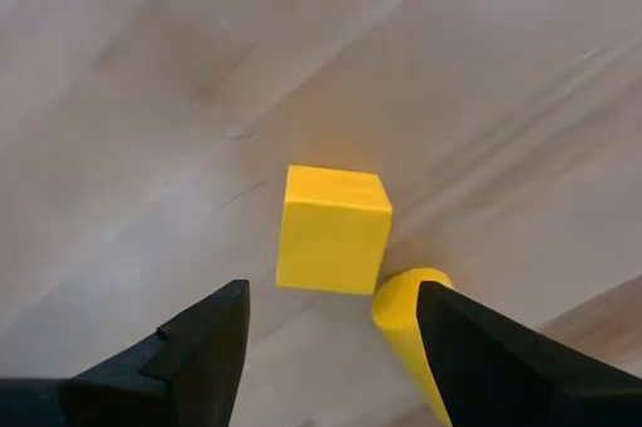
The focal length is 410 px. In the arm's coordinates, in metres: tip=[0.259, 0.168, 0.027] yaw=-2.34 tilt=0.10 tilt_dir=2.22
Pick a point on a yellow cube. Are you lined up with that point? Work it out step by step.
Yellow cube: pixel (333, 232)
Spot straight below the gripper: (339, 275)
Gap right in the image ≈ -0.003 m
Gap up in the image ≈ 0.014 m
Image right, in the arm's axes = (cos(yaw), sin(yaw)) = (cos(-2.34), sin(-2.34)) = (-0.696, -0.718)
Image up, in the arm's axes = (-sin(yaw), cos(yaw)) = (0.718, -0.696)
Move = gap right × image right + gap up × image up = -0.003 × (-0.696, -0.718) + 0.014 × (0.718, -0.696) = (0.012, -0.008) m
Goal = tip + move = (0.259, 0.168) + (0.012, -0.008) = (0.271, 0.160) m
Length of the move = √(0.012² + (-0.008)²) = 0.014 m
Lined up (within 0.02 m)? 0.014 < 0.02, so yes
